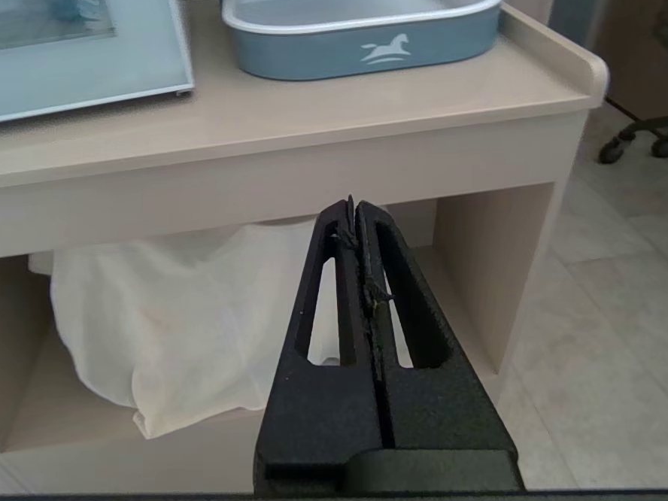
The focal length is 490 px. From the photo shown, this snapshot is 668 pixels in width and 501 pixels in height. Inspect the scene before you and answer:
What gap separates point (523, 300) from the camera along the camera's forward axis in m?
0.69

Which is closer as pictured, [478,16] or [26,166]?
[26,166]

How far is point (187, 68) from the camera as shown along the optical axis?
1.652ft

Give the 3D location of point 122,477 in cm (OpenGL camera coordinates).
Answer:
(-37.0, -39.7, -83.9)

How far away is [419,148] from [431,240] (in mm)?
562

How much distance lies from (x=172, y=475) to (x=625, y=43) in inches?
92.87

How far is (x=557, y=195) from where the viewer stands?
1.895 ft

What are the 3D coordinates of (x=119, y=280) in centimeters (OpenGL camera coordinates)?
(-30.3, -4.2, -67.5)

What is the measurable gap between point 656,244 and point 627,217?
13.4 cm

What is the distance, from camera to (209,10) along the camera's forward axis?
765 mm

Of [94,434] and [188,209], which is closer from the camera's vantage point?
[188,209]

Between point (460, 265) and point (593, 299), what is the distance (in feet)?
2.41

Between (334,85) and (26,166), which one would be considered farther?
(334,85)

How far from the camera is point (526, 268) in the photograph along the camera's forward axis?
669 mm

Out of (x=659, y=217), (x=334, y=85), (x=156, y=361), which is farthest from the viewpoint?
(x=659, y=217)

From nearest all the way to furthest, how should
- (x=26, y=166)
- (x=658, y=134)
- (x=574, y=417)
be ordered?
(x=26, y=166), (x=574, y=417), (x=658, y=134)

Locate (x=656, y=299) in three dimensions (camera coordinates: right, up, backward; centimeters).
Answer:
(91.7, -14.0, -141.9)

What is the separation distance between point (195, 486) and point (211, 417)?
0.636 feet

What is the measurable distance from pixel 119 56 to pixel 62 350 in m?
0.62

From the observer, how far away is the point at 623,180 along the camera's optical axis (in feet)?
5.88

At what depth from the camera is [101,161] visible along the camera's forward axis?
44.6cm

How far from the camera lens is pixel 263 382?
0.77 metres

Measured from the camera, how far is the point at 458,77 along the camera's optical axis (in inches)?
21.32
